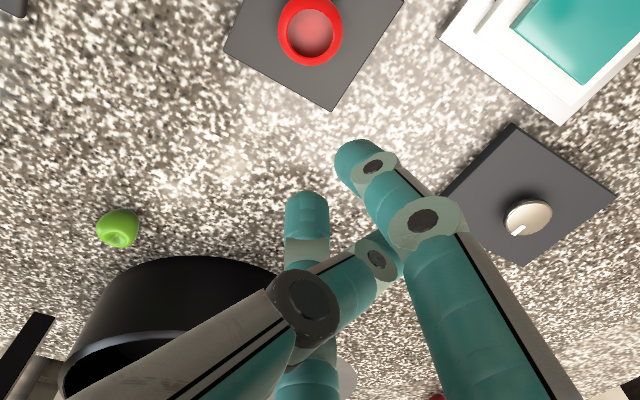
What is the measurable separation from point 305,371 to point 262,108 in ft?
1.178

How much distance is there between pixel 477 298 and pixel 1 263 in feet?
2.387

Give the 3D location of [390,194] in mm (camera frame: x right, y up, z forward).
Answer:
(19, 1, 98)

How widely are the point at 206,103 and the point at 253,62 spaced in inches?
3.21

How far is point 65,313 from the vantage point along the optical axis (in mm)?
645

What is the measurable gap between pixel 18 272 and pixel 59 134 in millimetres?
292

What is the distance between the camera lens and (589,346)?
0.747 m

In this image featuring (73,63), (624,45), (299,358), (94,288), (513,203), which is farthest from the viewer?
(94,288)

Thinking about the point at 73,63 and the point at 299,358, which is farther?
the point at 73,63

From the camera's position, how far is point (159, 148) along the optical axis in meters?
0.451

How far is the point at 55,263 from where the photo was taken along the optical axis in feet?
1.866

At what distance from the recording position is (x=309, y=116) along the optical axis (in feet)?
1.408

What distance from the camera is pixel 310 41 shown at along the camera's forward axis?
0.355 m

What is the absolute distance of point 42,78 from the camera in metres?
0.396

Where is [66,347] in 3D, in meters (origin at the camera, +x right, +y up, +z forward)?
(-0.491, -0.286, 0.710)

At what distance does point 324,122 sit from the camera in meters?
0.434

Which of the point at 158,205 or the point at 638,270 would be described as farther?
the point at 638,270

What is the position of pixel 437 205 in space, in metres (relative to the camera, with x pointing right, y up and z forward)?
(0.028, -0.001, 0.086)

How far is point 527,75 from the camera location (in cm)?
38.9

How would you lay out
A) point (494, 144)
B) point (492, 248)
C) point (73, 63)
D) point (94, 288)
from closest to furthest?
1. point (73, 63)
2. point (494, 144)
3. point (492, 248)
4. point (94, 288)

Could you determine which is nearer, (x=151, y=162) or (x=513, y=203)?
(x=151, y=162)

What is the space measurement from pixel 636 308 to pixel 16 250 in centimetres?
105.1

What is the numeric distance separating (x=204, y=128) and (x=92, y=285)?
367 millimetres
